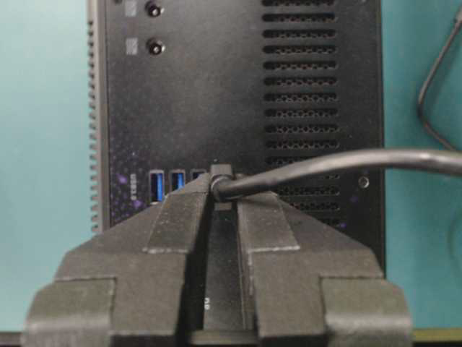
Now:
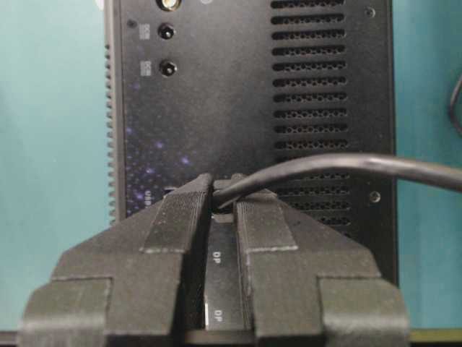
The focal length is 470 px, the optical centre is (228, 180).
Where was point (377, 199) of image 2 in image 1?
[366, 184]
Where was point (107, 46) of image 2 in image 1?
[90, 23]
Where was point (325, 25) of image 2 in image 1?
[316, 9]
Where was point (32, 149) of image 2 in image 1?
out of view
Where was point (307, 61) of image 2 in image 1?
[297, 45]
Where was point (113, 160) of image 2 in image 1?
[96, 142]
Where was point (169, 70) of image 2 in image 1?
[156, 49]
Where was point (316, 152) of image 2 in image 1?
[306, 136]
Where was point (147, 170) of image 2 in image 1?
[131, 153]
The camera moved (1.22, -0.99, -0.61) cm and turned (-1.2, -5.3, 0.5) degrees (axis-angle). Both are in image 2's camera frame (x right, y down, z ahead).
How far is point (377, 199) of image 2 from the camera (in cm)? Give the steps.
In image 1: (366, 184)
Lens distortion: small
Corrected for the turn = (366, 184) rotated by (1.2, 5.3, -0.5) degrees = (415, 173)
Shift in x = 415 - 377 = 38 px
Pixels from centre = 415 - 228 = 187 px
Depth = (focal length × move right - pixels from centre × move ahead) / shift = (470 × 1.22 - 187 × (-0.61)) / 38 = (573.4 - (-114.07)) / 38 = 687.47 / 38 = 18.1 cm
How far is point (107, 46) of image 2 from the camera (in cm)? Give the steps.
In image 1: (90, 23)
Lens distortion: small
Corrected for the turn = (90, 23) rotated by (1.2, 5.3, -0.5) degrees = (134, 17)
Shift in y = 17 - 46 = -29 px
Pixels from centre = 17 - 180 = -163 px
Depth = (focal length × move down - pixels from centre × move ahead) / shift = (470 × (-0.99) - (-163) × (-0.61)) / (-29) = (-465.3 - 99.43) / (-29) = -564.73 / (-29) = 19.5 cm
